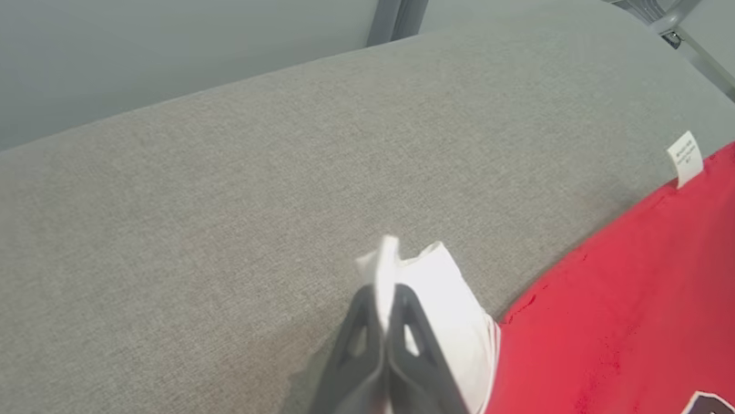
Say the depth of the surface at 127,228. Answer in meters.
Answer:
Estimated at 0.235 m.
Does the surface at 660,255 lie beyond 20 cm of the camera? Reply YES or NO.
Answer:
YES
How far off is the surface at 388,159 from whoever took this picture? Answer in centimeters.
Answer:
It's about 32.5 cm away.
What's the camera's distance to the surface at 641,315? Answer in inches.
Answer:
Its depth is about 10.8 in.
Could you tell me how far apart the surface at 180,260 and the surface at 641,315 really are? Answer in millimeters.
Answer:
About 278 mm.
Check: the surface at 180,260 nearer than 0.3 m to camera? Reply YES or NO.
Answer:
YES
